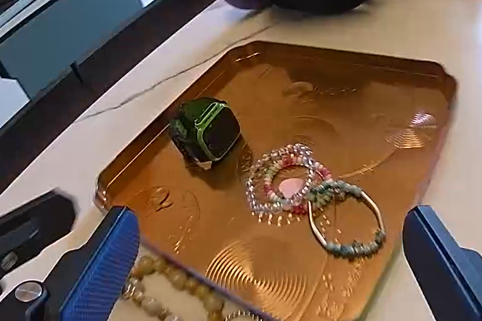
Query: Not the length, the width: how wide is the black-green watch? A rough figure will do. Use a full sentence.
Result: To grasp the black-green watch, the gripper must open about 2 inches.
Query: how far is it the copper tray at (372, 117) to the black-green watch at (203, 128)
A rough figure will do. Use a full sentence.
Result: The straight-line distance between the copper tray at (372, 117) and the black-green watch at (203, 128) is 6 inches.
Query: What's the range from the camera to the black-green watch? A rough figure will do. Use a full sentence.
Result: Measured from the camera, the black-green watch is 12 inches away.
